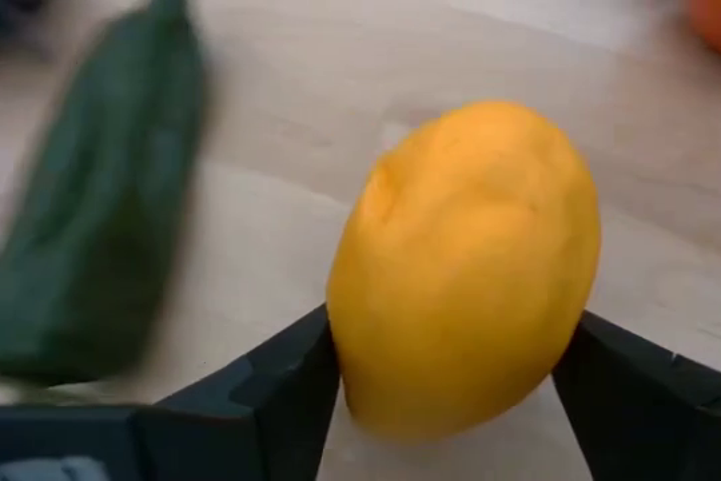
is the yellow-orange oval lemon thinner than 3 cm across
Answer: nope
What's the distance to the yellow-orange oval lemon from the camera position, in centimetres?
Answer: 7.5 cm
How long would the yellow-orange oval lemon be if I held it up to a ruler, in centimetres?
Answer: 7.4 cm
